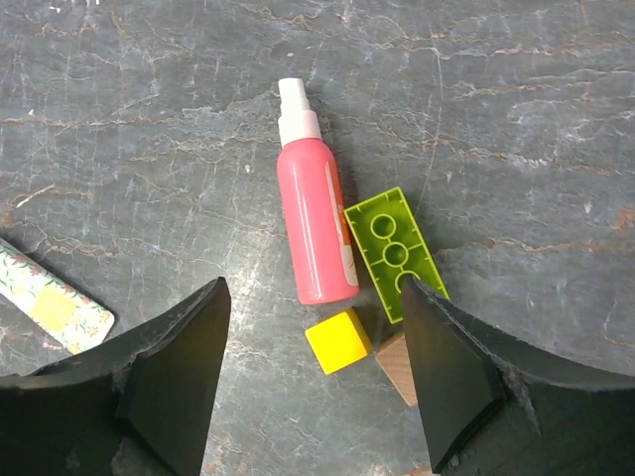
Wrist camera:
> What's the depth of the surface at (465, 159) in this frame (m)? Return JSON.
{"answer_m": 0.237}
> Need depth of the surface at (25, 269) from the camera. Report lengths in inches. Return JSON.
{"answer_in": 10.8}
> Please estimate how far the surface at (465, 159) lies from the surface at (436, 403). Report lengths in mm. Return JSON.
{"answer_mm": 164}
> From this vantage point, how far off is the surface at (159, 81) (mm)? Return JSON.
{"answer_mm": 279}
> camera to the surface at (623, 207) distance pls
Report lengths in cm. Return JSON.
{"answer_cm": 21.9}
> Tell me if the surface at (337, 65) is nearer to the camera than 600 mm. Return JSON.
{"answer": true}
